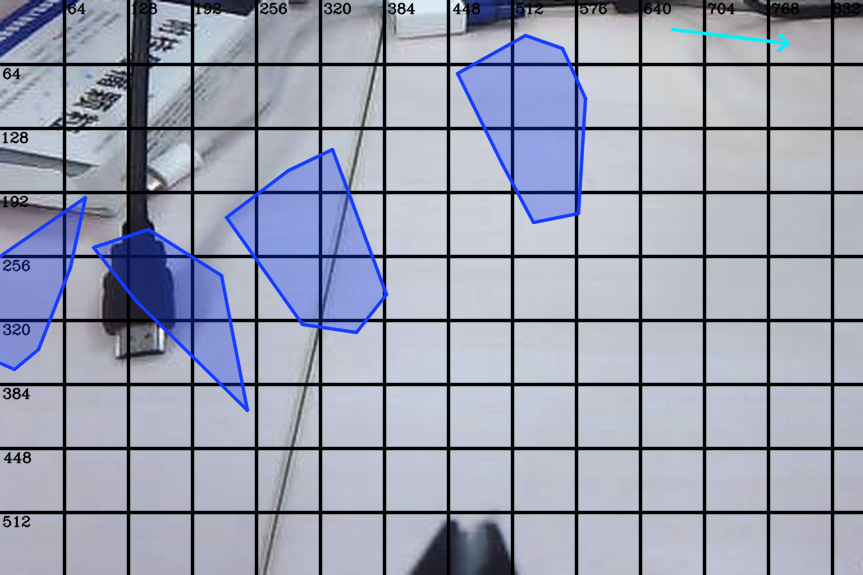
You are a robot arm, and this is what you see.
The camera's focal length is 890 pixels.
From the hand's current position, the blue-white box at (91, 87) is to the left.
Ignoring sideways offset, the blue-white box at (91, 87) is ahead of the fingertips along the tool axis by 26.4 cm.
